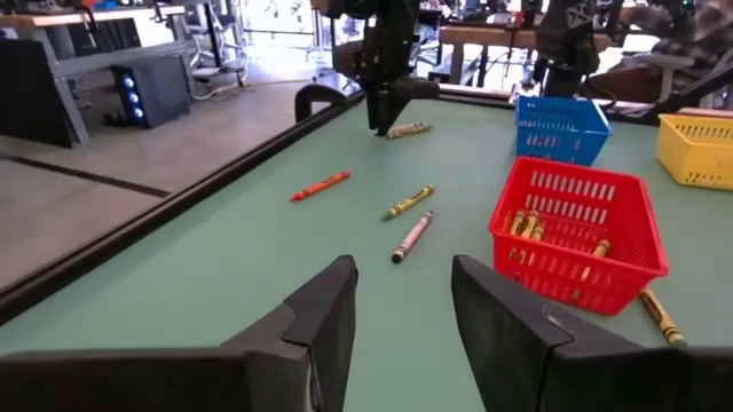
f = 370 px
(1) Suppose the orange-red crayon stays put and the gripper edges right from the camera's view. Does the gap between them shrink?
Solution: No
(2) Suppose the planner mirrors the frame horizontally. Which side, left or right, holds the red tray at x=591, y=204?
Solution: Left
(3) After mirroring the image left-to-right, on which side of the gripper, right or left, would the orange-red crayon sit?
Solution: Right
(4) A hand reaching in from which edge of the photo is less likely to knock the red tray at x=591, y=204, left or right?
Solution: Left
